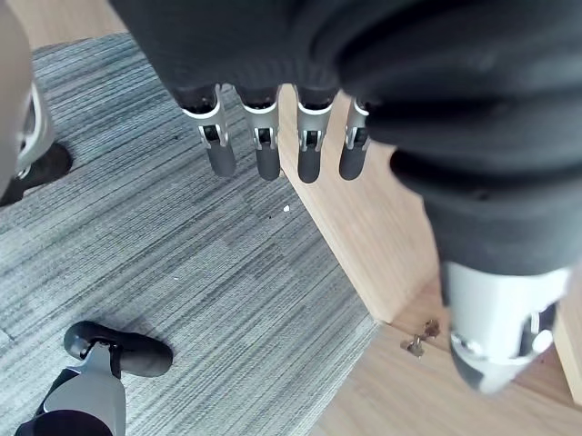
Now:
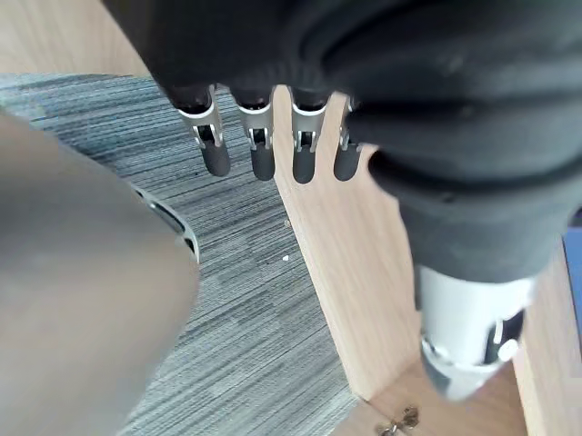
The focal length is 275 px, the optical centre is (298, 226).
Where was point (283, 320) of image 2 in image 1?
[296, 267]
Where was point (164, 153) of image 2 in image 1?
[137, 122]
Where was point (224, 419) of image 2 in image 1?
[261, 362]
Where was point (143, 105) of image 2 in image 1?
[103, 72]
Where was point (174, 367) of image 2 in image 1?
[204, 327]
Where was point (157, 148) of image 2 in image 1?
[129, 117]
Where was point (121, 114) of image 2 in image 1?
[82, 87]
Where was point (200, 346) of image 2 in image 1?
[223, 305]
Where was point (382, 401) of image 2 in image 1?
[403, 320]
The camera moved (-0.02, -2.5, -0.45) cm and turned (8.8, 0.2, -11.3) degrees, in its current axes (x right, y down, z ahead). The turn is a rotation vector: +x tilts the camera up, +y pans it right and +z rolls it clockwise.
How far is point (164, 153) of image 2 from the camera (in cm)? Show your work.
In image 1: (137, 122)
Lens distortion: small
Corrected for the turn = (137, 122) rotated by (-8.8, -0.2, 11.3) degrees = (162, 140)
Parallax in y = 140 - 153 = -13 px
Pixels from centre = 140 - 226 = -86 px
Depth = (focal length * move down - pixels from centre * move ahead) / parallax = (275 * (-2.5) - (-86) * (-0.45)) / (-13) = (-687.5 - 38.7) / (-13) = -726.2 / (-13) = 55.9 cm
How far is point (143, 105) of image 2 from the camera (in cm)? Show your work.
In image 1: (103, 72)
Lens distortion: small
Corrected for the turn = (103, 72) rotated by (-8.8, -0.2, 11.3) degrees = (144, 91)
Parallax in y = 91 - 105 = -14 px
Pixels from centre = 91 - 226 = -135 px
Depth = (focal length * move down - pixels from centre * move ahead) / parallax = (275 * (-2.5) - (-135) * (-0.45)) / (-14) = (-687.5 - 60.75) / (-14) = -748.25 / (-14) = 53.4 cm
